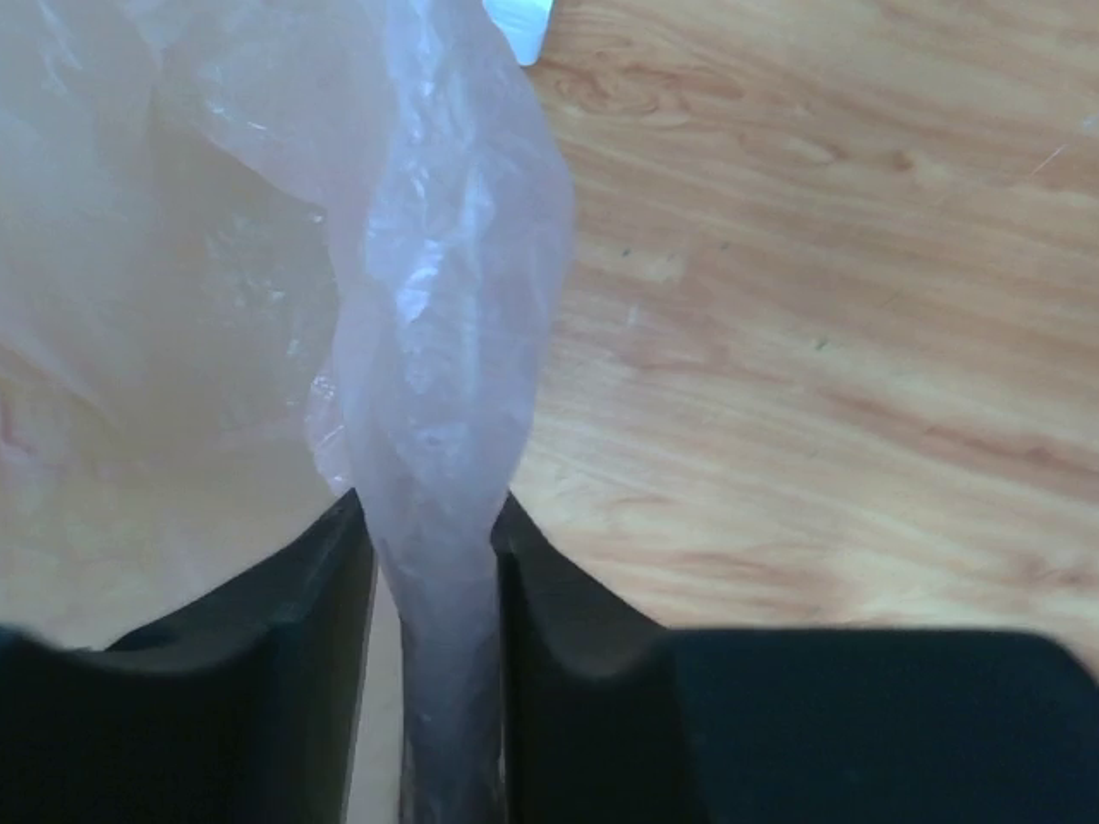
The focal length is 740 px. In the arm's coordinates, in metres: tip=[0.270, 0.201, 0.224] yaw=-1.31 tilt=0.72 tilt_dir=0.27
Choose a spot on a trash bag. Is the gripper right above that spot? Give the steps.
Trash bag: pixel (153, 236)
Going straight down, the gripper lands at: (452, 386)
Offset right in the image ≈ -0.139 m
Offset up in the image ≈ 0.071 m
Image right, in the arm's axes = (cos(yaw), sin(yaw)) = (cos(-1.31), sin(-1.31)) = (0.258, -0.966)
Image up, in the arm's axes = (-sin(yaw), cos(yaw)) = (0.966, 0.258)
Move = offset right × image right + offset up × image up = -0.139 × (0.258, -0.966) + 0.071 × (0.966, 0.258) = (0.033, 0.153) m
New position = tip + move = (0.270, 0.201) + (0.033, 0.153) = (0.303, 0.354) m
Length of the move = √(0.033² + 0.153²) = 0.157 m
Lined up (within 0.02 m)? 0.157 ≥ 0.02, so no
